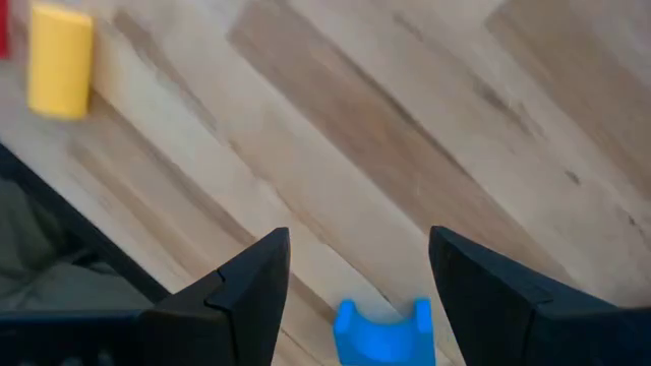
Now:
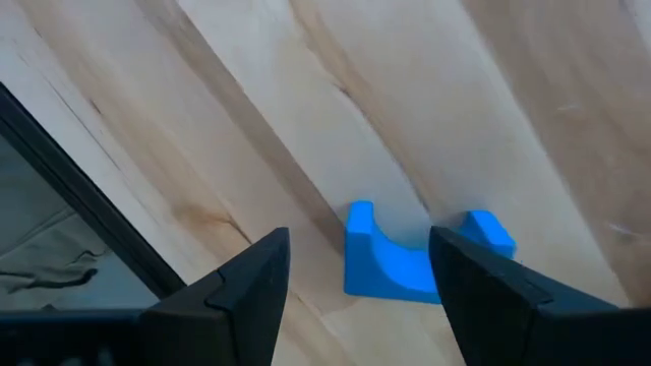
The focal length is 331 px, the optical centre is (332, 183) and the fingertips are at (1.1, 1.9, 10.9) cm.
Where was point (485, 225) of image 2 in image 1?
[421, 312]
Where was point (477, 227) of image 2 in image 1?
[417, 313]
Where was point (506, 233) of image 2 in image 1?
[430, 321]
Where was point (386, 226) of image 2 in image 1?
[366, 313]
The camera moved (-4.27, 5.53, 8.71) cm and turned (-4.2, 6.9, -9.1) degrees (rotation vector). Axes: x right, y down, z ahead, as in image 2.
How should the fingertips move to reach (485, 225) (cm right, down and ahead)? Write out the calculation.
In image 1: (421, 312)
Lens distortion: small
Without the rotation = (421, 312) rotated by (4.2, -6.9, 9.1) degrees = (359, 291)
Shift in x = 359 - 485 = -126 px
Pixels from centre = 359 - 332 = 27 px
Depth = (focal length * move right - pixels from centre * move ahead) / shift = (331 * (-4.27) - 27 * 8.71) / (-126) = (-1413.37 - 235.17) / (-126) = -1648.54 / (-126) = 13.1 cm
Right of the camera = (x - centre x) * depth / focal length = (485 - 332) * 13.1 / 331 = 6.1 cm
Down from the camera = (y - centre y) * depth / focal length = (225 - 183) * 13.1 / 331 = 1.7 cm
From the fingertips = (right, down, depth) - fingertips = (6.1, 1.7, 13.1) - (1.1, 1.9, 10.9) = (5.0, -0.2, 2.2) cm
Would the fingertips close on that exact spot? no
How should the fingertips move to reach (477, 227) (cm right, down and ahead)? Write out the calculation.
In image 1: (417, 313)
Lens distortion: small
Without the rotation = (417, 313) rotated by (4.2, -6.9, 9.1) degrees = (356, 292)
Shift in x = 356 - 477 = -121 px
Pixels from centre = 356 - 332 = 24 px
Depth = (focal length * move right - pixels from centre * move ahead) / shift = (331 * (-4.27) - 24 * 8.71) / (-121) = (-1413.37 - 209.04) / (-121) = -1622.41 / (-121) = 13.4 cm
Right of the camera = (x - centre x) * depth / focal length = (477 - 332) * 13.4 / 331 = 5.9 cm
Down from the camera = (y - centre y) * depth / focal length = (227 - 183) * 13.4 / 331 = 1.8 cm
From the fingertips = (right, down, depth) - fingertips = (5.9, 1.8, 13.4) - (1.1, 1.9, 10.9) = (4.8, -0.1, 2.5) cm
Would the fingertips close on that exact spot? no
